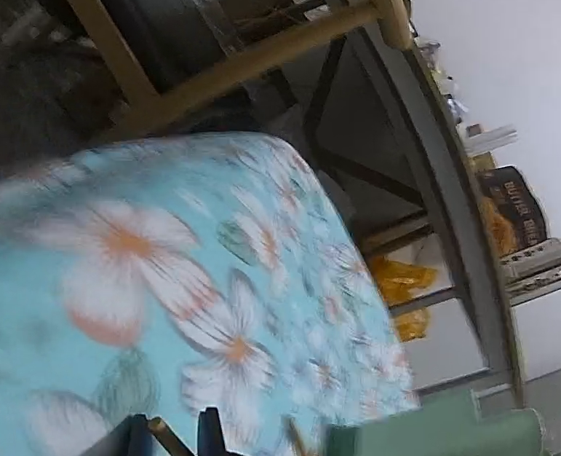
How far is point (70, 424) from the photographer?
86 mm

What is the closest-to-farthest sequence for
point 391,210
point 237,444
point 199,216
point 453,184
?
point 237,444, point 199,216, point 453,184, point 391,210

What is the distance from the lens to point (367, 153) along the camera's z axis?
1702 mm

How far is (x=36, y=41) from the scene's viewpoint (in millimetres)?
867

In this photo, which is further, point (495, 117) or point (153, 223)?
point (495, 117)

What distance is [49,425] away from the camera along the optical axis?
82 millimetres

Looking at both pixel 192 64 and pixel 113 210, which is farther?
pixel 192 64

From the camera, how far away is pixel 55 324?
0.323 feet

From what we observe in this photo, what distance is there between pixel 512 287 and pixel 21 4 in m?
1.327

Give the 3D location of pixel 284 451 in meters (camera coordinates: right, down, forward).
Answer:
(0.005, 0.103, 0.191)

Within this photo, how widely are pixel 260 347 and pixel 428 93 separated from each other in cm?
62.7

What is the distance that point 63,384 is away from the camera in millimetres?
91

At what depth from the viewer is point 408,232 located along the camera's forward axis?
5.456 feet

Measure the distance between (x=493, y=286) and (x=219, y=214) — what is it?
2.230 feet

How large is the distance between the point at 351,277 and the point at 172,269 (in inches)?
13.34

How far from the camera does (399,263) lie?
6.303ft

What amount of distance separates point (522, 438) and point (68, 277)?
244 millimetres

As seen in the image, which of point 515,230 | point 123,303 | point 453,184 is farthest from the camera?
point 515,230

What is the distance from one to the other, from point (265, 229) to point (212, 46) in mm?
596

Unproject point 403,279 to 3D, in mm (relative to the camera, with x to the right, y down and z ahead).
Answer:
(522, 194, 1837)

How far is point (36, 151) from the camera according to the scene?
0.816 meters

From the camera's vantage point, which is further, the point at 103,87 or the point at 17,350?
the point at 103,87

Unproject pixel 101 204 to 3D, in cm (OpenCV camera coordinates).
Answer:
(-6.3, -1.0, 15.2)
